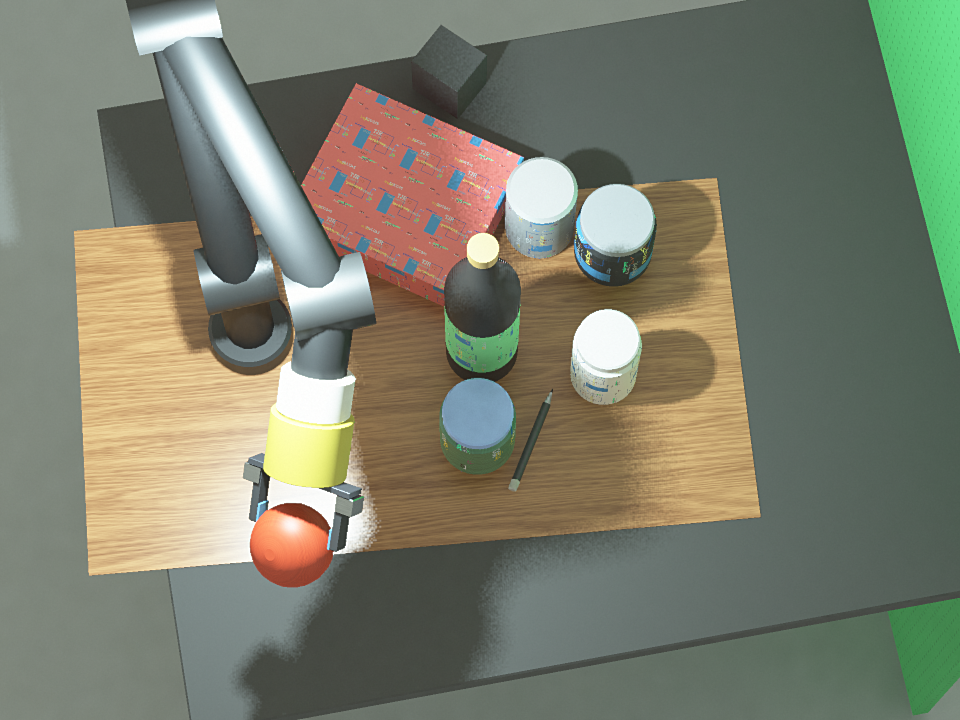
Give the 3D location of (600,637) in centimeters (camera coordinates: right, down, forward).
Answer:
(12.3, 28.3, 261.9)

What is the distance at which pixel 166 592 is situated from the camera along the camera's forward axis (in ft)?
10.935

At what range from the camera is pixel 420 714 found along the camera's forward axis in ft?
10.773

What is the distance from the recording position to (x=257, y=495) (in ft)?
7.793

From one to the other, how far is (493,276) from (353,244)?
0.271 meters

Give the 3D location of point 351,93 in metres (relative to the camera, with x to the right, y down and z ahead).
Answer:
(-0.138, -0.285, 2.751)

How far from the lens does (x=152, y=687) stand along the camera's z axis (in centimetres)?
329.4

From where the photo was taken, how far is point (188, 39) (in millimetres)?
2163

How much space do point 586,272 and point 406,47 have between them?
3.103 feet

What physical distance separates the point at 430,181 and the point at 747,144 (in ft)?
1.160

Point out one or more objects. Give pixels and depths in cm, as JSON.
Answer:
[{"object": "jar", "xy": [605, 357], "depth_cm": 258.9}, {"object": "pen", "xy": [530, 443], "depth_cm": 267.4}]

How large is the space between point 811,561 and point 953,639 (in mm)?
412

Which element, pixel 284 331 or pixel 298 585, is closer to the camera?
pixel 298 585

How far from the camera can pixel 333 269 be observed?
2272 millimetres

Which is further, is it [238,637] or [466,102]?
[466,102]

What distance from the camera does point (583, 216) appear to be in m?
2.658

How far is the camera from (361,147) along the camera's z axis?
2731 mm

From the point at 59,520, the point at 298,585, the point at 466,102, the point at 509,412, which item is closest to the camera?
the point at 298,585
